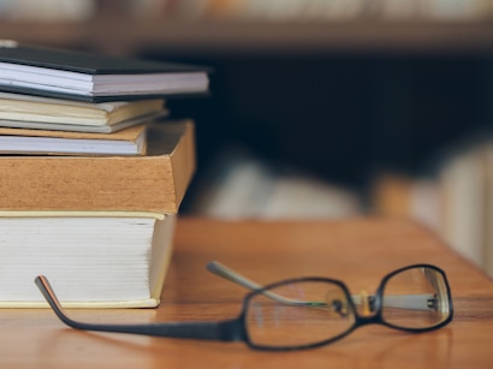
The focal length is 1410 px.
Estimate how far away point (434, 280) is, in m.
0.656
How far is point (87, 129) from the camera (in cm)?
64.7
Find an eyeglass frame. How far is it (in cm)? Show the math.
Position in the image: (241, 322)
Endpoints: (60, 319), (450, 304)
Apparent span = √((450 - 60)² + (319 - 304)²) = 390 px
Physical span ≈ 16.5 cm
Distance from the camera = focal length × physical span / apparent span = 1410 × 16.5 / 390 = 59.7 cm
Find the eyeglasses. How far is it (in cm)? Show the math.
Position in the image: (306, 309)
Endpoints: (67, 323), (450, 302)
Apparent span = √((450 - 67)² + (323 - 302)²) = 384 px
Physical span ≈ 17.2 cm
Distance from the camera = focal length × physical span / apparent span = 1410 × 17.2 / 384 = 63.2 cm
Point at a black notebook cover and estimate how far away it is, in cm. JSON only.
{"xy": [31, 60], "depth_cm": 64.9}
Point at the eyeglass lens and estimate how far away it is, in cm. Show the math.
Position in the image: (298, 314)
Endpoints: (245, 321), (352, 307)
Apparent span = √((352 - 245)² + (321 - 307)²) = 108 px
Physical span ≈ 4.8 cm
Distance from the camera = focal length × physical span / apparent span = 1410 × 4.8 / 108 = 62.7 cm
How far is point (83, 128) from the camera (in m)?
0.647
